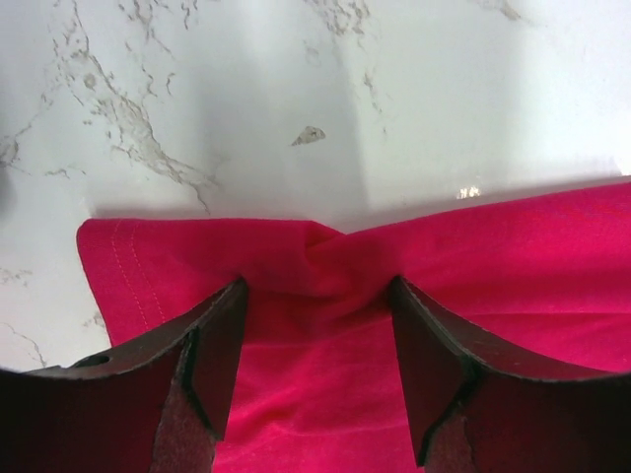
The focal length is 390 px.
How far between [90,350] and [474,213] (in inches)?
6.56

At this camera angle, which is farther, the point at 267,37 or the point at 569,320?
the point at 569,320

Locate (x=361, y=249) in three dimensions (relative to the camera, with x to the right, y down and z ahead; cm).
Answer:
(1.5, 0.4, 14.0)

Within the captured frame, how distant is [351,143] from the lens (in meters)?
0.14

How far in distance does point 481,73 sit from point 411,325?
3.41 inches

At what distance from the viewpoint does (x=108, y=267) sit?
147mm

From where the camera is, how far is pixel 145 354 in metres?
0.08

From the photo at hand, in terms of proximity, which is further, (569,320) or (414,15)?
(569,320)

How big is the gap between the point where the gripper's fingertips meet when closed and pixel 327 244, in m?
0.02

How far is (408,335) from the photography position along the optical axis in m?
0.12

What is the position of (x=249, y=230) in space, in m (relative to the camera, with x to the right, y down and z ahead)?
(-0.026, -0.003, 0.141)

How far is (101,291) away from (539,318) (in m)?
0.17

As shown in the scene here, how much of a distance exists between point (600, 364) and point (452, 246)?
0.09 metres

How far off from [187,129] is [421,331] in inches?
4.04

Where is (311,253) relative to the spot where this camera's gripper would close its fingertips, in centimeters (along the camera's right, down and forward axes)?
(-0.2, -1.3, -0.7)

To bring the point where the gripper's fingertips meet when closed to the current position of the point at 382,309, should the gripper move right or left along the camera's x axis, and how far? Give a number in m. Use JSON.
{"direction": "right", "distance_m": 0.025}

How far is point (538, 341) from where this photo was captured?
0.15 meters

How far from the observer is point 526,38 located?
0.409 feet

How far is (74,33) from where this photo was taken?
0.417 ft

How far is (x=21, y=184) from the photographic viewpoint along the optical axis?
0.14 meters

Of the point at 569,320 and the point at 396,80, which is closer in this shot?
the point at 396,80

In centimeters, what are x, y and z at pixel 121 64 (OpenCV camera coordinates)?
(-6.8, -5.9, 13.0)

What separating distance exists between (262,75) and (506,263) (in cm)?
11.0

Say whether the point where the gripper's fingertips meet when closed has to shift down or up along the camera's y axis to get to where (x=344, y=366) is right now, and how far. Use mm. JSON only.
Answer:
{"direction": "down", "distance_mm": 34}

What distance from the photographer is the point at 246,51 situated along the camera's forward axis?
12.8 cm
